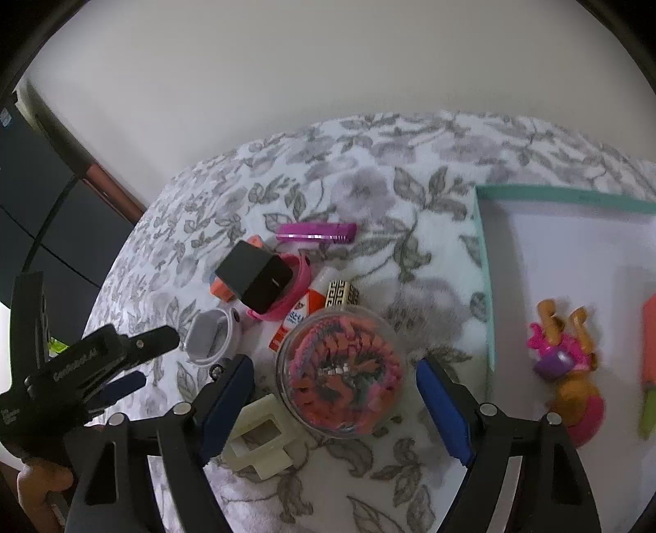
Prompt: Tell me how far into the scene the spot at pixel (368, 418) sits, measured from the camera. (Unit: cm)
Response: Around 11.3 centimetres.

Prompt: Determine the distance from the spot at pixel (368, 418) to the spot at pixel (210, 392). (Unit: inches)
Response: Around 3.0 inches.

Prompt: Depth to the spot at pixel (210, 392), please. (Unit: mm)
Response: Around 80 millimetres.

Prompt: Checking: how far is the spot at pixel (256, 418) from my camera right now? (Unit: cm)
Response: Around 13.6 centimetres.

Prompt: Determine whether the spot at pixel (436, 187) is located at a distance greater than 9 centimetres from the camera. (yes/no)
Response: Yes.

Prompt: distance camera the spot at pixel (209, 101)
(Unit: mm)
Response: Around 392 millimetres.

